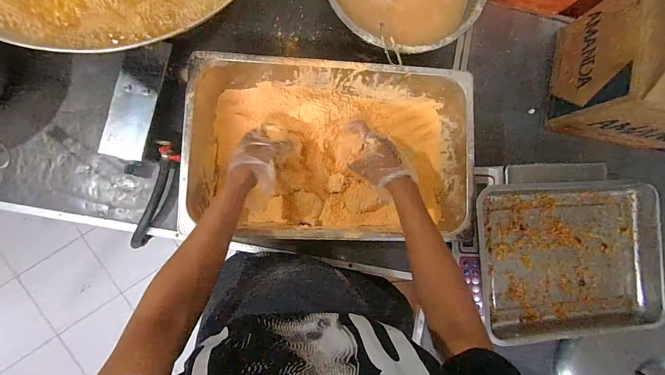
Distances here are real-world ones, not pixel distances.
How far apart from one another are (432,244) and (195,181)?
1.403 feet

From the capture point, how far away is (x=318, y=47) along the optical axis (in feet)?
2.504

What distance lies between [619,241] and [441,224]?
37.1cm

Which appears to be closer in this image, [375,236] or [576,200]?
[375,236]

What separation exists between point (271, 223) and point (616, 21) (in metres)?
0.797

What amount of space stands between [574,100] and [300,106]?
588 mm

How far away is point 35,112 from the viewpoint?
0.688 meters

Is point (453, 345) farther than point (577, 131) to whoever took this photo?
No

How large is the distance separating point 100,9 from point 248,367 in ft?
1.631

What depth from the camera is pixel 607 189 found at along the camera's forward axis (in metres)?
0.670

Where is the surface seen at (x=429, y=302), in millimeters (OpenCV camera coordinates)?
(139, 164, 466)

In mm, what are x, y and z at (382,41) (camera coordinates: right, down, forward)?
(97, -281, 633)

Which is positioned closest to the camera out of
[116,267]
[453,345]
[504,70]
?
[453,345]

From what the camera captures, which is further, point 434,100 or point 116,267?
point 116,267

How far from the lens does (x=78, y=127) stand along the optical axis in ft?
2.321

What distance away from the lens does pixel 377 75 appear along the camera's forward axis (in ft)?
2.094

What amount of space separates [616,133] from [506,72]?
0.909ft

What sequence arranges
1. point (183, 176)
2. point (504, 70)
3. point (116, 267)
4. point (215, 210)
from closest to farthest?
1. point (215, 210)
2. point (183, 176)
3. point (504, 70)
4. point (116, 267)

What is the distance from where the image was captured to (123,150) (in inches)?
25.64

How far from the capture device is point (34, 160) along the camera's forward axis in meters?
0.685

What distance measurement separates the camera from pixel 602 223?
0.673 m

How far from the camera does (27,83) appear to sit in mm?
665

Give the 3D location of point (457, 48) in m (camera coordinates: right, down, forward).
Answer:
(0.298, -0.329, 0.777)
